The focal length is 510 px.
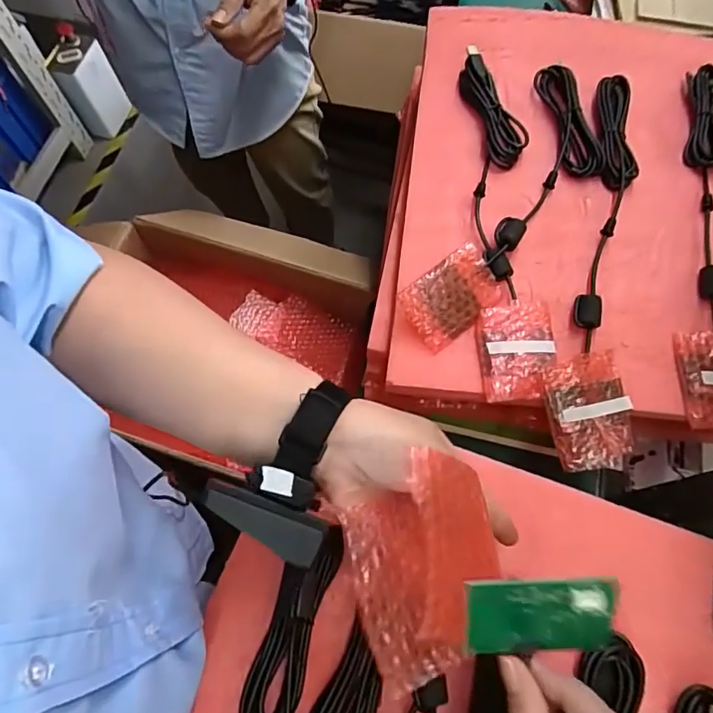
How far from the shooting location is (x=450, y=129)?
598 mm

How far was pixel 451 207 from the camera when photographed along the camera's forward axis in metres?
0.563

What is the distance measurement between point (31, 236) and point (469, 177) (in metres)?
0.442

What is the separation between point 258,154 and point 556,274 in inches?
26.47

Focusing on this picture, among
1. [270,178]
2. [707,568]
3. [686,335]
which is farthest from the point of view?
[270,178]

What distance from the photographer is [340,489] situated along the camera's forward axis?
0.975 feet

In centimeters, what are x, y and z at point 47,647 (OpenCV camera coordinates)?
(-11.6, 10.9, 19.0)

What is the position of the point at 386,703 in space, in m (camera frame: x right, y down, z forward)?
(0.021, 0.246, 0.359)

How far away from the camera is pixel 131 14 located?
0.705 metres

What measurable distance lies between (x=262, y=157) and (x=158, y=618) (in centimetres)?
88.0

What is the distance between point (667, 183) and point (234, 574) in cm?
57.8

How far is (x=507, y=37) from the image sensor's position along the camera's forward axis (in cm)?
62.8

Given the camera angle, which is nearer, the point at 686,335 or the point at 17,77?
the point at 686,335

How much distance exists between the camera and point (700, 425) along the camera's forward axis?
0.466 metres

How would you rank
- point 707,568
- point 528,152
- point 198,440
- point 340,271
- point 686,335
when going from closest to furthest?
point 198,440, point 707,568, point 686,335, point 528,152, point 340,271

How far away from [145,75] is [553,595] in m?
0.894

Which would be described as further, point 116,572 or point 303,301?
point 303,301

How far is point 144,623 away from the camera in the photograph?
0.912ft

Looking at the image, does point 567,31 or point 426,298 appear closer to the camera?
point 426,298

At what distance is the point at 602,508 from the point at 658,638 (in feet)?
0.300

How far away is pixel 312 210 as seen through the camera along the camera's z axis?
115.1 cm

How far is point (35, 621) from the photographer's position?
187 millimetres

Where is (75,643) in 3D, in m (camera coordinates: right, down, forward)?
(-0.114, 0.116, 0.205)
